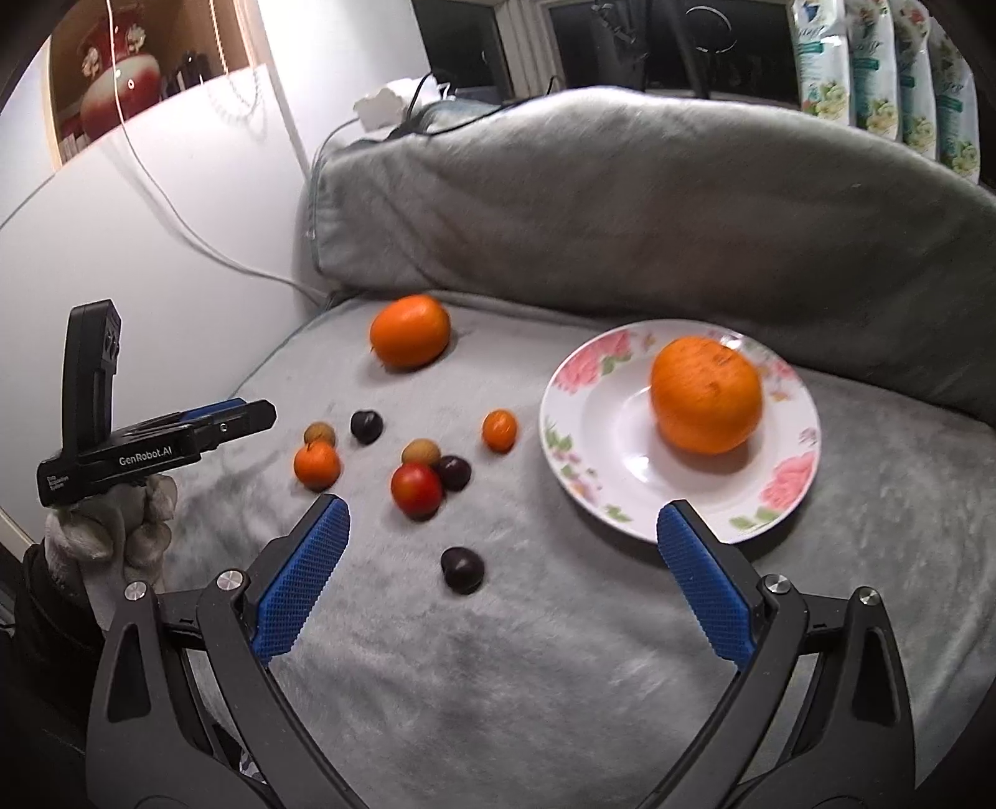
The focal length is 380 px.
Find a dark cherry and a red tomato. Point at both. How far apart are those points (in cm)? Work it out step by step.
Dark cherry: pixel (461, 565), depth ~ 18.4 cm
Red tomato: pixel (416, 490), depth ~ 22.1 cm
Offset in the image plane ~ 4.4 cm
Depth offset = 22.1 - 18.4 = 3.7 cm
Distance = sqrt(offset in the image plane**2 + depth offset**2) = sqrt(4.4**2 + 3.7**2) = 5.7 cm
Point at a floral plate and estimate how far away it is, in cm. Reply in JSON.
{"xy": [603, 447], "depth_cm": 23.0}
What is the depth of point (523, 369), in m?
0.315
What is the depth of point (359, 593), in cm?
19.3
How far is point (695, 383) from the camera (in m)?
0.185
